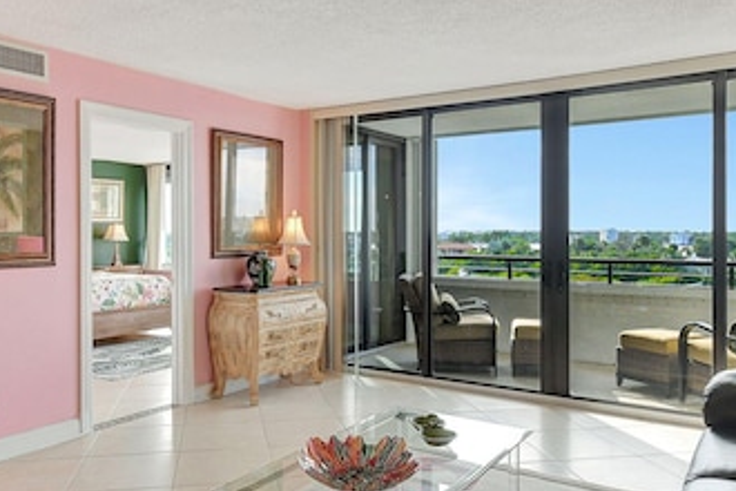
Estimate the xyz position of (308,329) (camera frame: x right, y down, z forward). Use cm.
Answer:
(-50, 69, 548)

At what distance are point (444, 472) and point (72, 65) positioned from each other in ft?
10.7

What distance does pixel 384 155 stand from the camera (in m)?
5.87

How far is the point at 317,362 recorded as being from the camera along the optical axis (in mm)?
5651

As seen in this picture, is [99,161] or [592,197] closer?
[592,197]

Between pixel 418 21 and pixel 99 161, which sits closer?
pixel 418 21

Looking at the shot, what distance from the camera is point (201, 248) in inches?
199

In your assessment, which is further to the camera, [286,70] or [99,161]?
[99,161]

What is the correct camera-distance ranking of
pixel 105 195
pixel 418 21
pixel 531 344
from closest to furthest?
pixel 418 21
pixel 531 344
pixel 105 195

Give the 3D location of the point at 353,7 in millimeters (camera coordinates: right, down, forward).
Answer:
(-78, -1188, 3225)

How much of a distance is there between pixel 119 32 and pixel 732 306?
4.22 meters

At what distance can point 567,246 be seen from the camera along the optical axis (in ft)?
16.4

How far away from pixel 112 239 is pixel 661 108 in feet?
24.8

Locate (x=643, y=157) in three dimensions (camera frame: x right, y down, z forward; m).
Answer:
(1.93, -0.63, 4.73)

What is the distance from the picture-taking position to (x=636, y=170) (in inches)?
187

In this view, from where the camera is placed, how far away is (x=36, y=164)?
380 centimetres

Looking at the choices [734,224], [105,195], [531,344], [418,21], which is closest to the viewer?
[418,21]

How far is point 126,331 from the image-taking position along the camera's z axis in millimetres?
7040

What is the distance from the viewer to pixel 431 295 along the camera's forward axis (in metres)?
5.68

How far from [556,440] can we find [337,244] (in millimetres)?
2610

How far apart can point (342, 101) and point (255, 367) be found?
2.36 m

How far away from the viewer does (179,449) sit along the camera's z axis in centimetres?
391

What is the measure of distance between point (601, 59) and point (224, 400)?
3.65m
